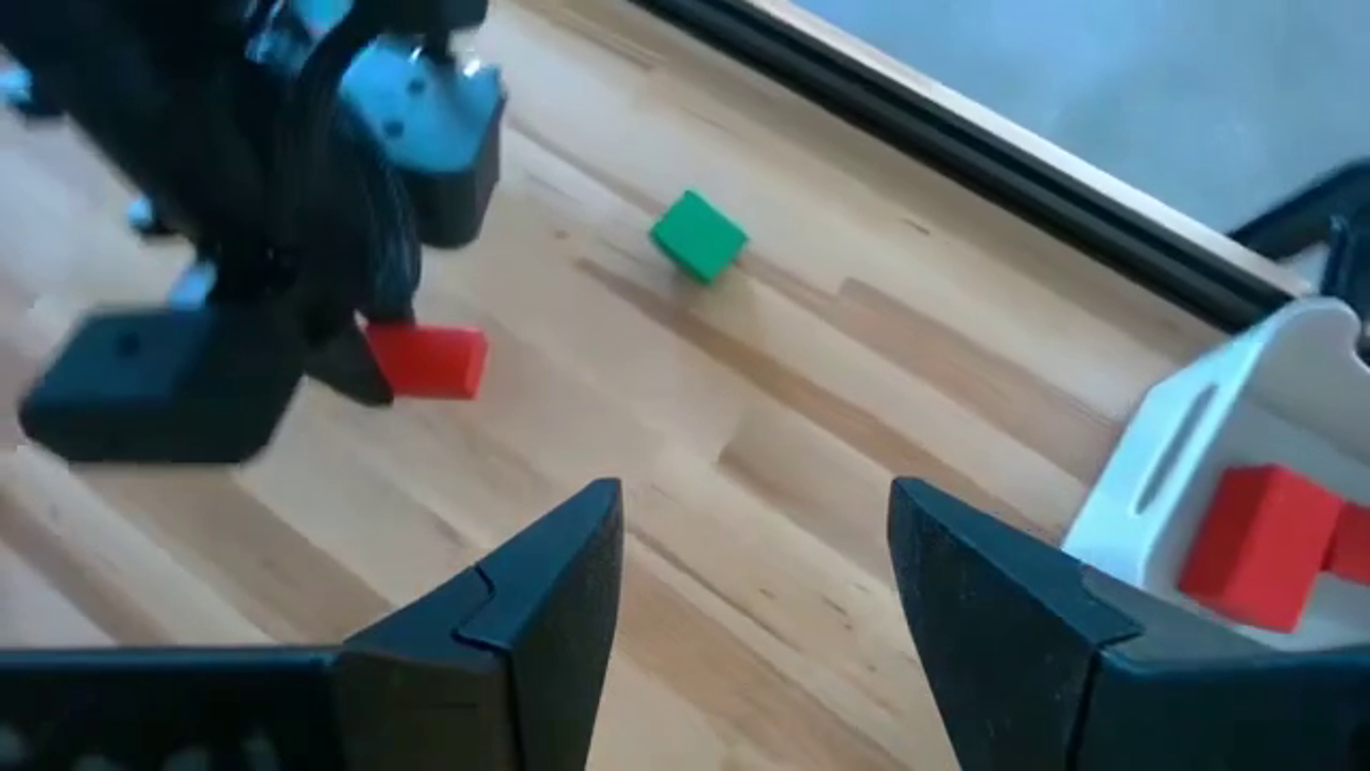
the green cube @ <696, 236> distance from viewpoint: 327 millimeters.
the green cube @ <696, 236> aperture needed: 41 millimeters.
